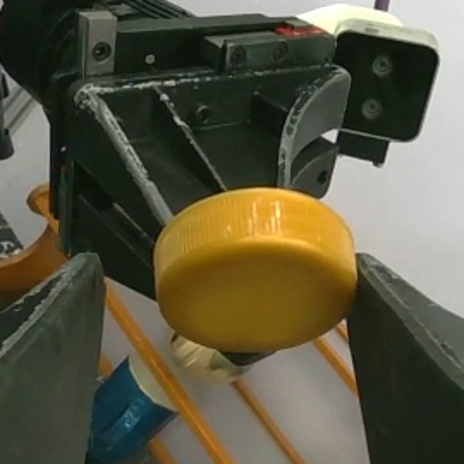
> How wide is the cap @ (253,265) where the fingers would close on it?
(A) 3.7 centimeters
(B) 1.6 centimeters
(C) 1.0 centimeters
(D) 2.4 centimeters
(A)
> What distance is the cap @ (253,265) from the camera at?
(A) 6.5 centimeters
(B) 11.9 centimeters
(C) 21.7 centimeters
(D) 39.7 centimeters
(B)
